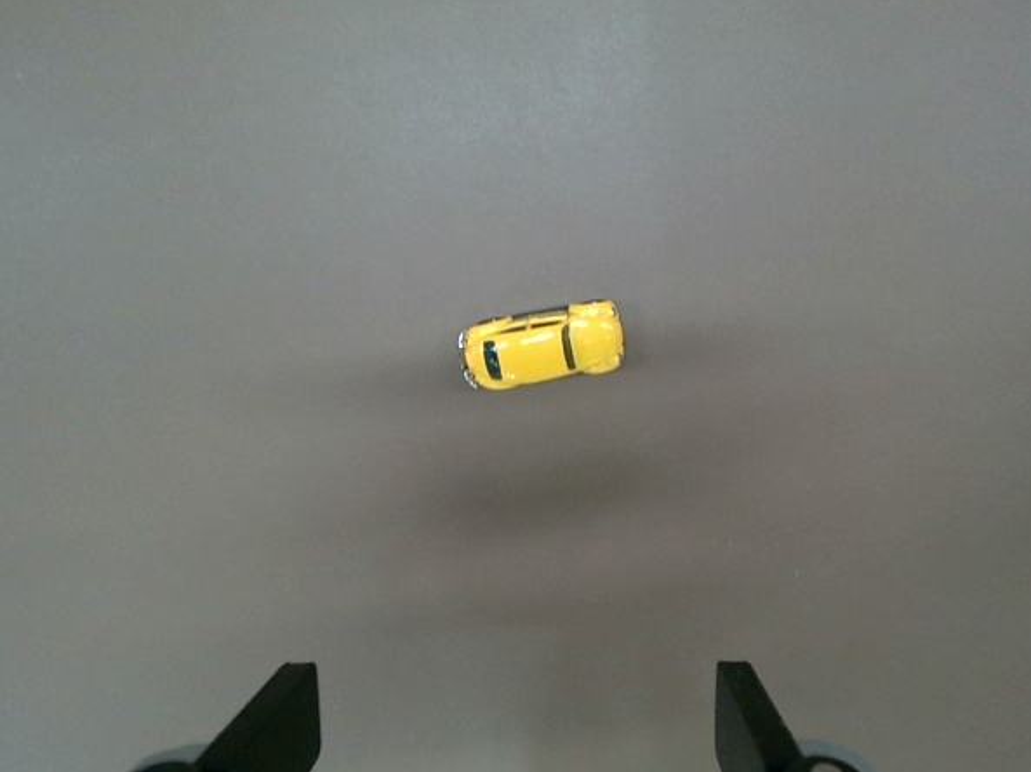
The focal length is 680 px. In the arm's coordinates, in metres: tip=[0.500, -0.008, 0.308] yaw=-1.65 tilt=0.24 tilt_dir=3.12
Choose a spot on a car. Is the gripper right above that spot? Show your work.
Car: at (541, 346)
Going straight down, the gripper lands at: (537, 371)
Gap right in the image ≈ 0.003 m
Gap up in the image ≈ 0.015 m
Image right, in the arm's axes = (cos(yaw), sin(yaw)) = (cos(-1.65), sin(-1.65)) = (-0.079, -0.997)
Image up, in the arm's axes = (-sin(yaw), cos(yaw)) = (0.997, -0.079)
Move = gap right * image right + gap up * image up = 0.003 * (-0.079, -0.997) + 0.015 * (0.997, -0.079) = (0.015, -0.004) m
Goal = tip + move = (0.500, -0.008) + (0.015, -0.004) = (0.515, -0.012) m
Length of the move = sqrt(0.015^2 + (-0.004)^2) = 0.016 m
Lined up (within 0.02 m)? 0.016 < 0.02, so yes
